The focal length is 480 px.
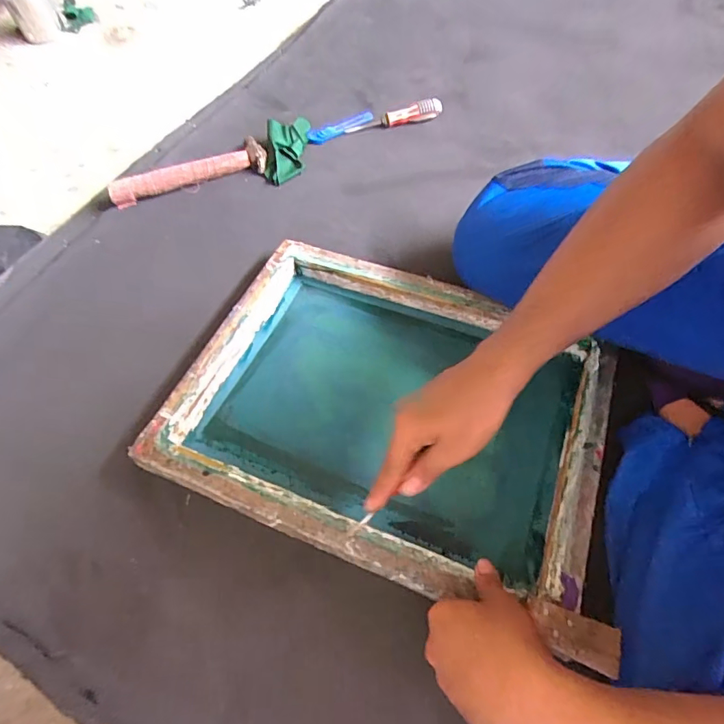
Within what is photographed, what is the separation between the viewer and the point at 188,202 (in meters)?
0.753

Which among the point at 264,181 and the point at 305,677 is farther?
the point at 264,181

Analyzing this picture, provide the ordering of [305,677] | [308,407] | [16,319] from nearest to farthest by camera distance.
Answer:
[305,677] < [308,407] < [16,319]

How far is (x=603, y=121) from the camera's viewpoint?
124.0 centimetres

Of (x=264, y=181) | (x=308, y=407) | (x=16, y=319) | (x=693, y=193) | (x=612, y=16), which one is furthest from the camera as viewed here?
(x=612, y=16)

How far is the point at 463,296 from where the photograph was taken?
2.000 feet

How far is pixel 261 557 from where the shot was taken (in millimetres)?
480

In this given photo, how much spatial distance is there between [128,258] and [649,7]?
54.88 inches

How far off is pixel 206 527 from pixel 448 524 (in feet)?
0.828

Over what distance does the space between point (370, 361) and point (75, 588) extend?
39.0 cm

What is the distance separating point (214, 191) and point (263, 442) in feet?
1.484

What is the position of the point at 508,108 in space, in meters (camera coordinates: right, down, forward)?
(0.348, -0.604, 1.133)

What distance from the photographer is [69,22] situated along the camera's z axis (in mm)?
1177

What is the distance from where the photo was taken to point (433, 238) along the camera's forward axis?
0.731 meters

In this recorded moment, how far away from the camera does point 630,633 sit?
0.397 m

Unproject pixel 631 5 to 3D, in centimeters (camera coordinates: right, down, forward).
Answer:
(68.6, -90.7, 121.3)

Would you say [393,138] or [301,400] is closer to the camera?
[301,400]

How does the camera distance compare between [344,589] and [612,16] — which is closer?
[344,589]

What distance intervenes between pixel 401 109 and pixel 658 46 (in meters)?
0.853

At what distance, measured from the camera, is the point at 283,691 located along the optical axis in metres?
0.413

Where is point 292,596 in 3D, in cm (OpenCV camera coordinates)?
(-6.7, 22.5, 45.7)

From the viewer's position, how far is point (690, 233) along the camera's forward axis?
0.352 m

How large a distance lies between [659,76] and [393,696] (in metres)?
1.502
